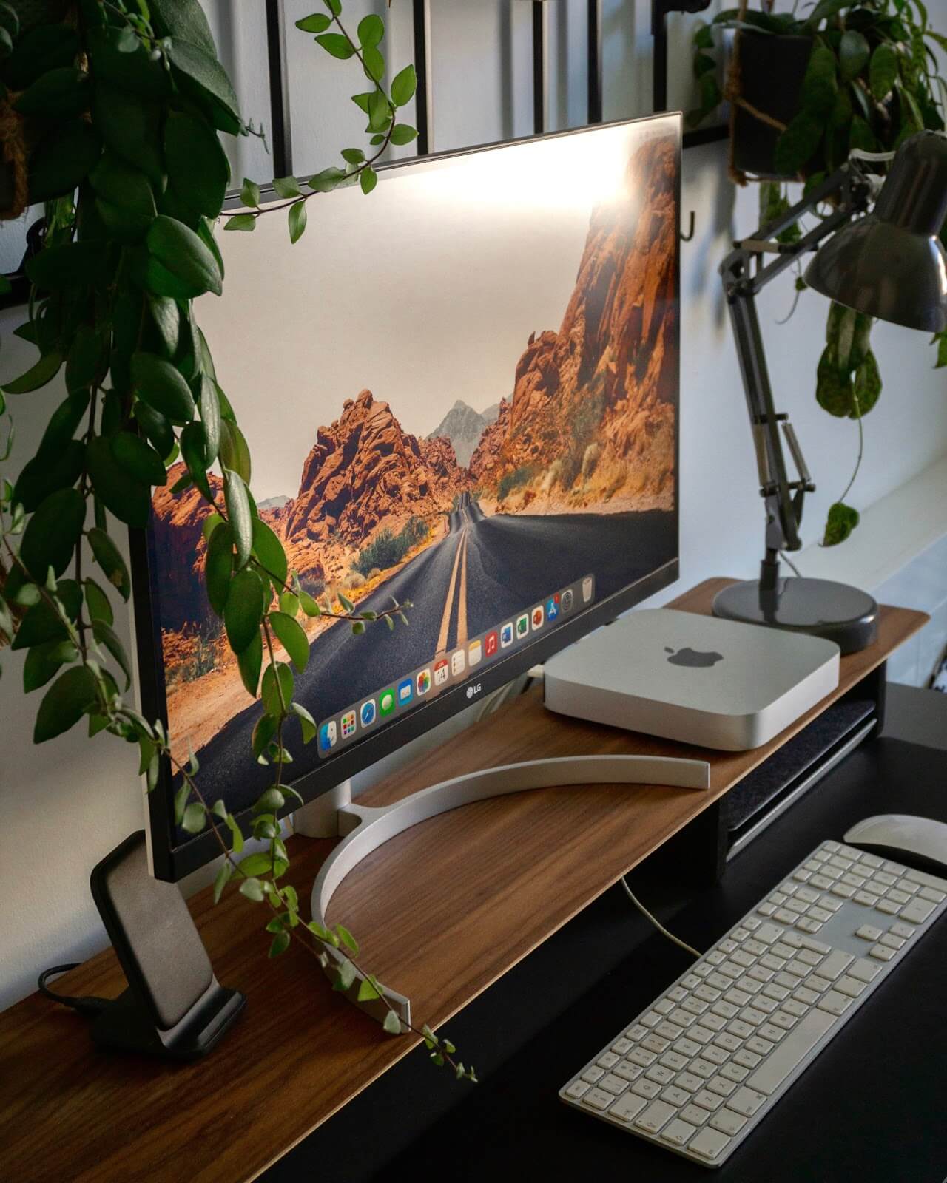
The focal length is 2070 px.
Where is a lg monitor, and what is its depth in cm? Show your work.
Position in the image: (430, 446)
Opposite edges: (163, 878), (637, 121)
Size in the image = sqrt((637 - 163)**2 + (878 - 121)**2) = 893 px
Physical size ~ 52.7 cm
Distance from the camera = focal length * physical size / size in the image = 2070 * 52.7 / 893 = 122.2 cm
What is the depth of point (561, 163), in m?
1.279
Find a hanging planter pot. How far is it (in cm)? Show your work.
Position in the image: (765, 98)
Opposite edges: (753, 175), (774, 33)
Size in the image = sqrt((774 - 753)**2 + (175 - 33)**2) = 144 px
Physical size ~ 11.7 cm
Distance from the camera = focal length * physical size / size in the image = 2070 * 11.7 / 144 = 168.2 cm
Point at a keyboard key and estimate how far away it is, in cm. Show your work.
Position in the image: (791, 1052)
Opposite edges: (737, 1110), (826, 1014)
Size in the image = sqrt((826 - 737)**2 + (1110 - 1014)**2) = 131 px
Physical size ~ 7.5 cm
Distance from the camera = focal length * physical size / size in the image = 2070 * 7.5 / 131 = 118.5 cm
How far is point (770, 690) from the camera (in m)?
1.401
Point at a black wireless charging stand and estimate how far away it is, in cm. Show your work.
Position in the image: (157, 963)
Opposite edges: (121, 845), (185, 1058)
Size in the image = sqrt((185 - 121)**2 + (1058 - 845)**2) = 222 px
Physical size ~ 11.9 cm
Distance from the camera = focal length * physical size / size in the image = 2070 * 11.9 / 222 = 111.0 cm
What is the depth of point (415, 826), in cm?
129.6
